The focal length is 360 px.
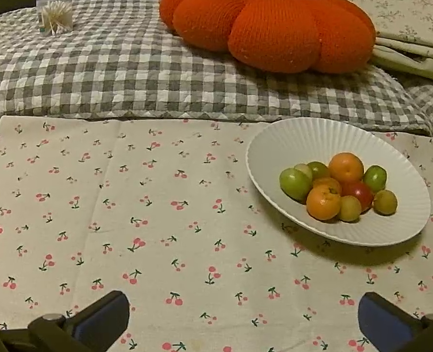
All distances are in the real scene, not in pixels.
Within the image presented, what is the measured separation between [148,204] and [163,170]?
0.182 ft

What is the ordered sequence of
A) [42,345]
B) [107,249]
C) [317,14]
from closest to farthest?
[42,345], [107,249], [317,14]

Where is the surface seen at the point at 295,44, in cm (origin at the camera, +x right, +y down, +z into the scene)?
(10.5, -18.3, 46.3)

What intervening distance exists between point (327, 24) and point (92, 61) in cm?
34.6

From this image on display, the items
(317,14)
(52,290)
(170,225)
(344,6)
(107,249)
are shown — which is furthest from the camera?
(344,6)

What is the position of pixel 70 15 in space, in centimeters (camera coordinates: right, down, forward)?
(-28.5, -31.3, 60.5)

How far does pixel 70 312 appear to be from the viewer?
0.26 metres

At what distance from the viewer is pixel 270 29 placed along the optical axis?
1.501ft

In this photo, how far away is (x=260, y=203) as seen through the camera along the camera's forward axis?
0.38 metres

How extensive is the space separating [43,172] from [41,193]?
37 millimetres

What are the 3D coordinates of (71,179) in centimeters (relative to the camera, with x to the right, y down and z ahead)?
(-16.7, 0.1, 38.9)

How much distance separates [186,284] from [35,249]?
15.1 cm

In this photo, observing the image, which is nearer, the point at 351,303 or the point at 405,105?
the point at 351,303

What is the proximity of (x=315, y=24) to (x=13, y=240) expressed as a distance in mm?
475

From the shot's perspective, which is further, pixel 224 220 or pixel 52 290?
pixel 224 220

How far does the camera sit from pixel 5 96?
1.498 feet

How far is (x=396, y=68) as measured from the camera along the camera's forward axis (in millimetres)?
666

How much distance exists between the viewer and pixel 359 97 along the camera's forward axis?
528 millimetres

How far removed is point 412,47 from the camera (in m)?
0.62

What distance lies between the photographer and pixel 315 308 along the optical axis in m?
0.29

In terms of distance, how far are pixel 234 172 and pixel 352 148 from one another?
6.26 inches

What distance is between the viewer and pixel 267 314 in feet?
0.91

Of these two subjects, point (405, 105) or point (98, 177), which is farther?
point (405, 105)
